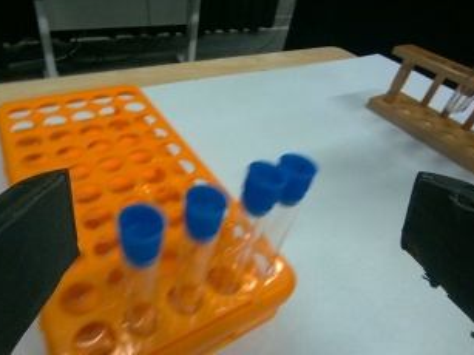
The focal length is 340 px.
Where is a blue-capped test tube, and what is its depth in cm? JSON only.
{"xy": [206, 202], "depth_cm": 12.1}
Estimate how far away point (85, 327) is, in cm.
14.9
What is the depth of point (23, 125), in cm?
27.1
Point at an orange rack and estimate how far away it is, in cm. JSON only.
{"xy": [96, 133], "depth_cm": 26.4}
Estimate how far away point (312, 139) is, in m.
0.380
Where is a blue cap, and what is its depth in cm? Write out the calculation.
Pixel: (142, 224)
Endpoints: (141, 204), (141, 266)
Span in pixels = 266 - 204 = 62 px
True span ~ 2.0 cm
Distance from the camera = focal length * true span / span in pixels = 340 * 2.0 / 62 = 11.0 cm
